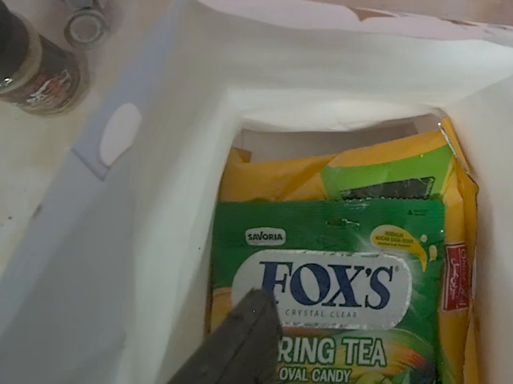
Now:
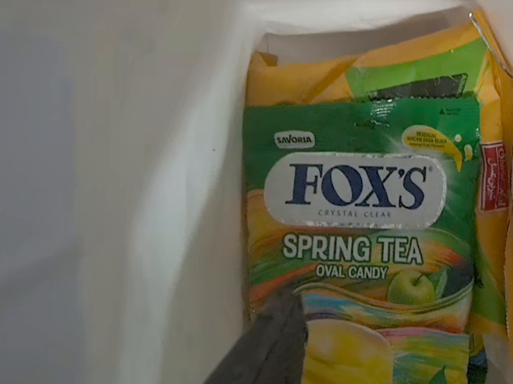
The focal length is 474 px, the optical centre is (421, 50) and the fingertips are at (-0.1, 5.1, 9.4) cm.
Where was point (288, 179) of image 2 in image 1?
[257, 277]
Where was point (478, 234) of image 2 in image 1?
[440, 334]
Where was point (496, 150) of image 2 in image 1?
[459, 251]
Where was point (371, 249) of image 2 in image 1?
[335, 351]
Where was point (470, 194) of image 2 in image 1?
[433, 294]
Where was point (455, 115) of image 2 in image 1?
[422, 216]
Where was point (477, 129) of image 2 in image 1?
[441, 230]
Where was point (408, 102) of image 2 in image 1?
[379, 202]
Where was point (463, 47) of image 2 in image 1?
[432, 152]
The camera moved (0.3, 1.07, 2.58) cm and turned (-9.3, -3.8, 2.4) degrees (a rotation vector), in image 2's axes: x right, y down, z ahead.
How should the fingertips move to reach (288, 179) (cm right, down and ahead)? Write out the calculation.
Same point in image 1: (257, 277)
Lens distortion: small, but non-square pixels can throw off triangulation
Depth by eye ≈ 24.9 cm
Right of the camera ≈ -7.0 cm
Down from the camera ≈ 6.4 cm
From the fingertips = (right, down, depth) − fingertips = (-7.0, 6.4, 24.9) − (-0.1, 5.1, 9.4) = (-6.9, 1.3, 15.5) cm
Would closing now pinch that exact spot? no
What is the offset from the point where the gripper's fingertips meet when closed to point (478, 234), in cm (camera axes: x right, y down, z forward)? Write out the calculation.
Same point in image 1: (440, 334)
Lens distortion: small
With the camera's turn undone = (440, 334) rotated by (9.3, 3.8, -2.4) degrees = (478, 238)
Disparity in y = 238 − 234 = 4 px, too small to triangulate
Depth by eye ≈ 23.3 cm
Right of the camera ≈ 2.8 cm
Down from the camera ≈ 8.5 cm
From the fingertips = (right, down, depth) − fingertips = (2.8, 8.5, 23.3) − (-0.1, 5.1, 9.4) = (2.9, 3.4, 13.9) cm
Would closing now pinch that exact spot? no
